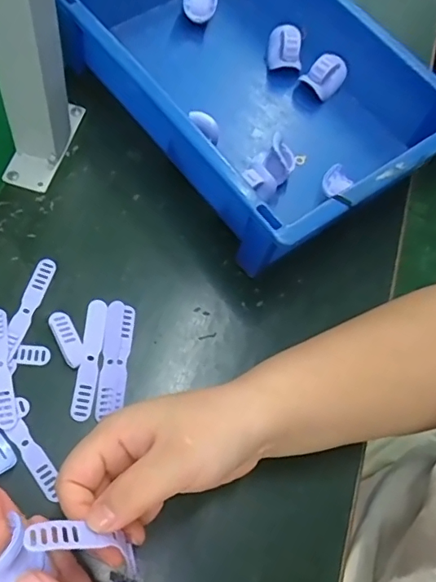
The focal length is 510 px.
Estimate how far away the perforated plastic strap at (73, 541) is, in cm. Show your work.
Edges: (24, 531), (135, 561)
Real size: about 5.5 cm
Size in the image = sqrt((135 - 24)^2 + (561 - 531)^2) = 115 px
Depth = focal length * real size / size in the image = 510 * 5.5 / 115 = 24.4 cm
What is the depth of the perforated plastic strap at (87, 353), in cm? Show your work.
Edges: (99, 300), (79, 421)
Real size: about 9.1 cm
Size in the image = sqrt((99 - 79)^2 + (421 - 300)^2) = 123 px
Depth = focal length * real size / size in the image = 510 * 9.1 / 123 = 37.7 cm
